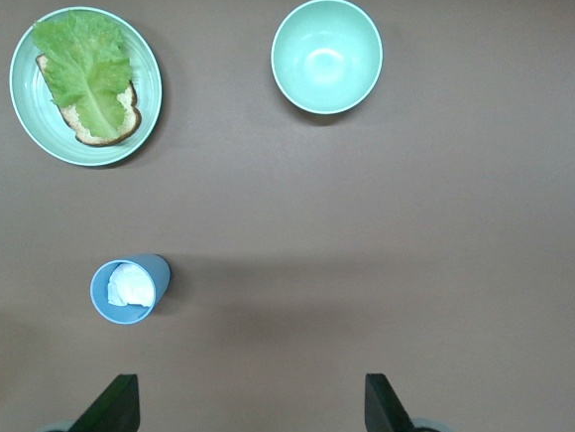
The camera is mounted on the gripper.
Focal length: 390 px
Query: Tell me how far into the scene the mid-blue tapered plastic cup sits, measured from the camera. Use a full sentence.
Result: The distance from the camera to the mid-blue tapered plastic cup is 19.5 inches.
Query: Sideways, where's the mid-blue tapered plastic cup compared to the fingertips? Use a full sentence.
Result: I need to move sideways to line up with the mid-blue tapered plastic cup, and the move is 5.9 inches to the left.
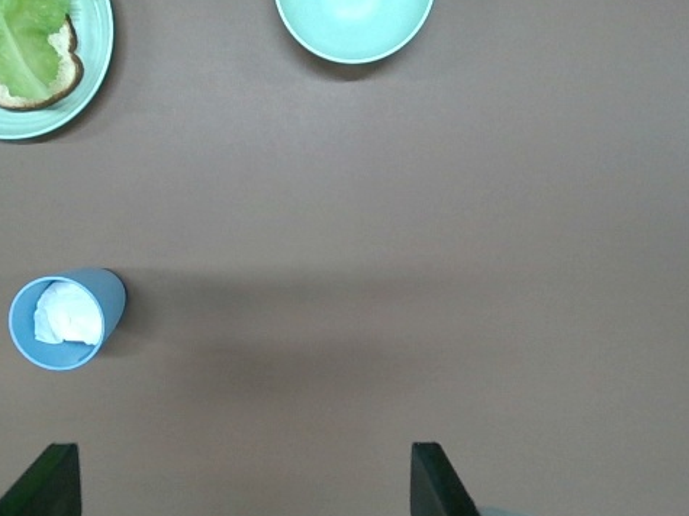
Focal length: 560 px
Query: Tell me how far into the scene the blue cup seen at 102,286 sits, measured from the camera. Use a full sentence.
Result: The distance from the camera to the blue cup seen at 102,286 is 19.6 inches.
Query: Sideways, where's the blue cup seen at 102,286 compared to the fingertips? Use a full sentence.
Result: I need to move sideways to line up with the blue cup seen at 102,286, and the move is 5.9 inches to the left.
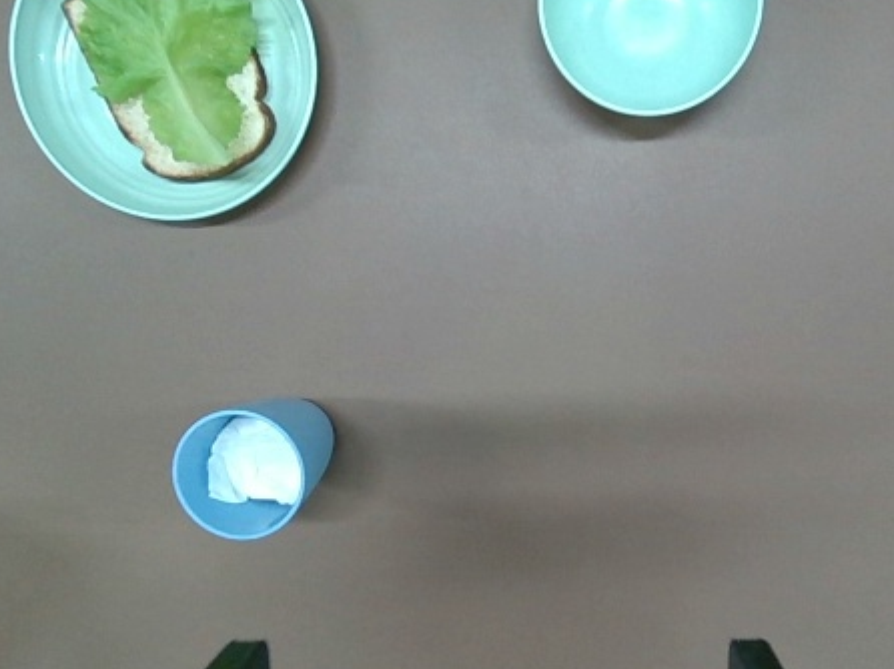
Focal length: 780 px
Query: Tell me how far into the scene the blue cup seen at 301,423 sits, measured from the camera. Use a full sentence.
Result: The distance from the camera to the blue cup seen at 301,423 is 19.6 inches.
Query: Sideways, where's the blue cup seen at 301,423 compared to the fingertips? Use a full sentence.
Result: I need to move sideways to line up with the blue cup seen at 301,423, and the move is 5.9 inches to the left.
